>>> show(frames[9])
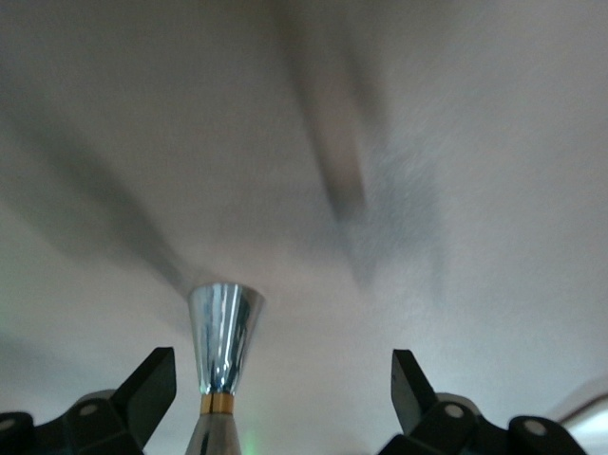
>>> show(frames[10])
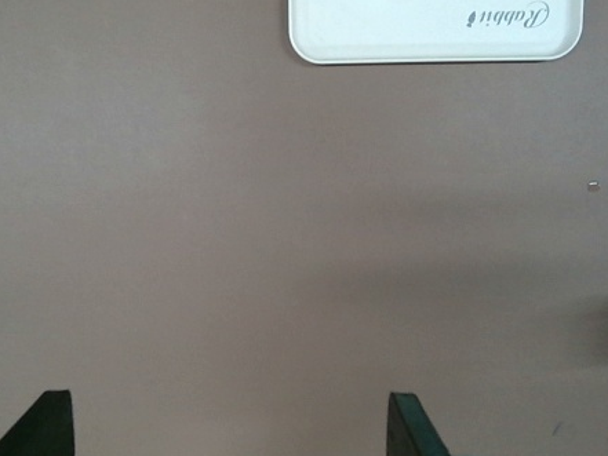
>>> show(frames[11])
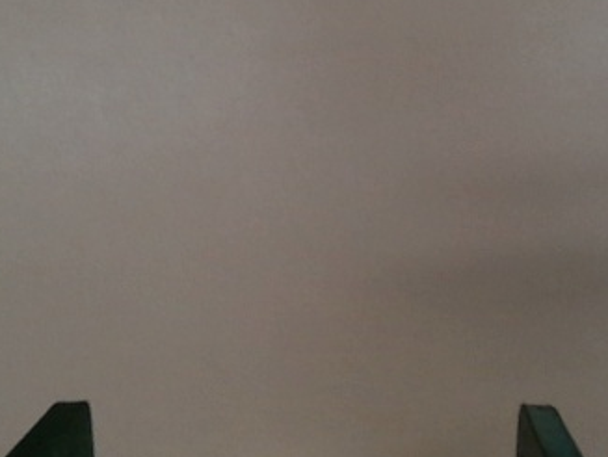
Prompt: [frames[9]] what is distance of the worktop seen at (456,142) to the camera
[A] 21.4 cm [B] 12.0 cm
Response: B

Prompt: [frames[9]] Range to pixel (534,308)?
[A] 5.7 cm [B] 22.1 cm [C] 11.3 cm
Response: B

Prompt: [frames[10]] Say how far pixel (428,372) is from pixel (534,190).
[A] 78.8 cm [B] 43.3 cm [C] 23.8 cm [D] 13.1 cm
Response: C

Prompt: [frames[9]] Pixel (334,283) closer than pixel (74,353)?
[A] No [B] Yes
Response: B

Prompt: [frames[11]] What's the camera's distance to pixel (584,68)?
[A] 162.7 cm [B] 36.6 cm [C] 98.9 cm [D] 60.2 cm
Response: D

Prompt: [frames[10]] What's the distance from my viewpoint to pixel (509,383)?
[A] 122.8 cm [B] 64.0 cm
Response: B

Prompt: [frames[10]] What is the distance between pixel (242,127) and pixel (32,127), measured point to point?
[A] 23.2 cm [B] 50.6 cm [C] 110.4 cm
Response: A

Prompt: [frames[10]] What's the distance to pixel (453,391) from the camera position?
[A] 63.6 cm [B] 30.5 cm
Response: A

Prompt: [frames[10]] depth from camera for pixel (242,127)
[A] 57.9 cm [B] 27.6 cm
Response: A

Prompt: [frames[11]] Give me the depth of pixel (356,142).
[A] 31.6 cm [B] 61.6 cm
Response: B

